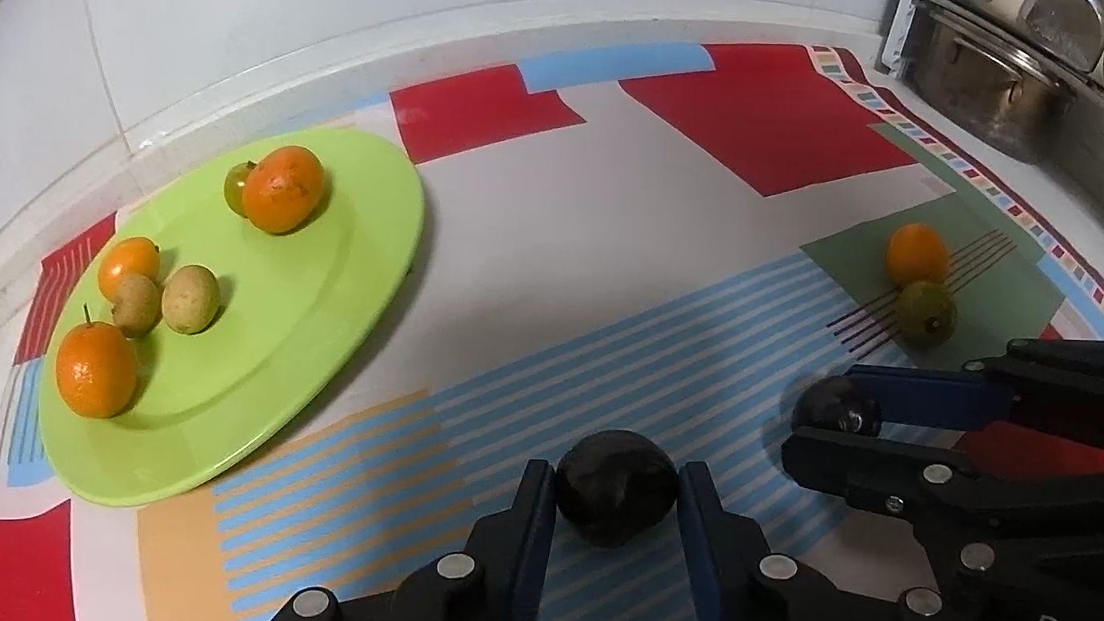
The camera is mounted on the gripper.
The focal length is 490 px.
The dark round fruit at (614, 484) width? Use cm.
About 2.6 cm, judging by the image.
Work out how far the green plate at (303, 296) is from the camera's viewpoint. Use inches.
Approximately 6.3 in.
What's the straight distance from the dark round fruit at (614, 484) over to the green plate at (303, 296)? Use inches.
5.6 in
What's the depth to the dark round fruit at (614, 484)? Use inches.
4.1 in from the camera.
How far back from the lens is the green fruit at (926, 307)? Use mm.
163 mm or so.
